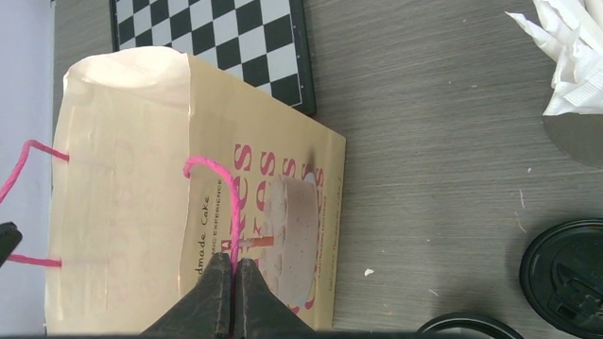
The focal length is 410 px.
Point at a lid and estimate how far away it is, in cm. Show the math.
Position in the image: (582, 264)
Endpoints: (584, 220), (584, 338)
Size in pixels = 338 − 220 = 118 px
Real size ≈ 9.0 cm
Distance = focal length × real size ÷ size in pixels = 410 × 9.0 ÷ 118 = 31.3 cm
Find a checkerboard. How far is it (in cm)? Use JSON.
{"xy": [232, 24], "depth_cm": 50.8}
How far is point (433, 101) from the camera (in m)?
0.396
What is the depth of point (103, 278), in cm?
29.6
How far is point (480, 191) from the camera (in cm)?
37.2
